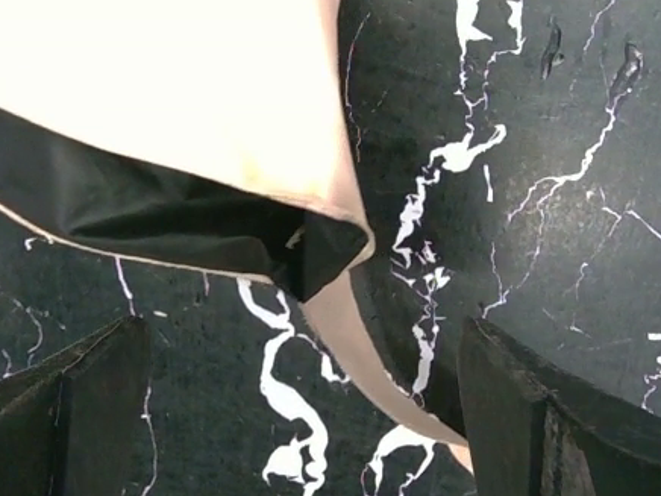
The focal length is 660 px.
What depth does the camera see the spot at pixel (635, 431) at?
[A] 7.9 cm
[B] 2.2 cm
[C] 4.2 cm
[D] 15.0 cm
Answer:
[A] 7.9 cm
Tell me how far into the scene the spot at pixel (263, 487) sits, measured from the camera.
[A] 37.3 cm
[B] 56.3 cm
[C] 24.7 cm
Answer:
[C] 24.7 cm
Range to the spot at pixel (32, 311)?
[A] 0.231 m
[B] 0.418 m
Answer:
[A] 0.231 m
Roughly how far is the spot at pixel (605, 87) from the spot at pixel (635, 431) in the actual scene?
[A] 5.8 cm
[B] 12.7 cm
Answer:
[B] 12.7 cm
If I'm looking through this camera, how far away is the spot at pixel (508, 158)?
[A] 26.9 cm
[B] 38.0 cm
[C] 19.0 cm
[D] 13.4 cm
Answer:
[C] 19.0 cm
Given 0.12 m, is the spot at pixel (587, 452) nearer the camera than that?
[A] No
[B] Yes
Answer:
[B] Yes
